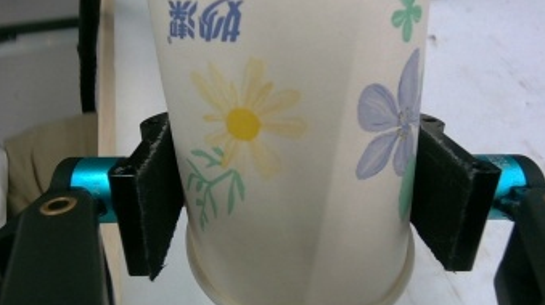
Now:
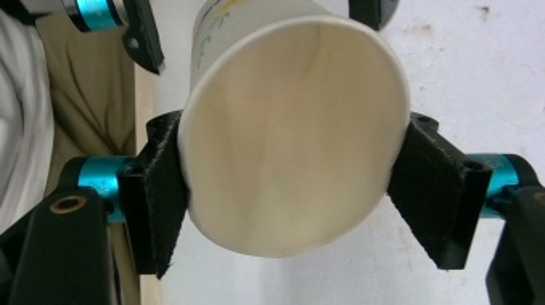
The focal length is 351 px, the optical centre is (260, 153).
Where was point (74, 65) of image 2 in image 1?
[38, 169]
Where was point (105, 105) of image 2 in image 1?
hidden
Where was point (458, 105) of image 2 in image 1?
[441, 113]
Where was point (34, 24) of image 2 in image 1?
[1, 142]
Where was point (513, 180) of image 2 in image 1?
on the gripper
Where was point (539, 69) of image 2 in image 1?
[504, 73]
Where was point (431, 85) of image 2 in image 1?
hidden
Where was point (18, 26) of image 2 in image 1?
out of view
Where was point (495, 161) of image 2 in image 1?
on the gripper
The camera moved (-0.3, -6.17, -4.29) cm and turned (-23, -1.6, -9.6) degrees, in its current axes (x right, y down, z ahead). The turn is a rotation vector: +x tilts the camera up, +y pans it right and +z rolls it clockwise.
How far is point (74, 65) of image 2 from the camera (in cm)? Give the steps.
Match in image 1: (38, 169)
Lens distortion: small
Without the rotation = (38, 169) rotated by (23, 1.6, 9.6) degrees = (46, -17)
Parallax in y = -17 - 65 = -82 px
Pixels from centre = -17 - 153 = -170 px
Depth = (focal length · move down - pixels from centre · move ahead) / parallax = (351 · (-6.17) - (-170) · (-4.29)) / (-82) = (-2165.67 - 729.3) / (-82) = -2894.97 / (-82) = 35.3 cm
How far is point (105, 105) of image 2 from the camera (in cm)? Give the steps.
Match in image 1: hidden, so can't triangulate
Estimated depth ≈ 36.8 cm
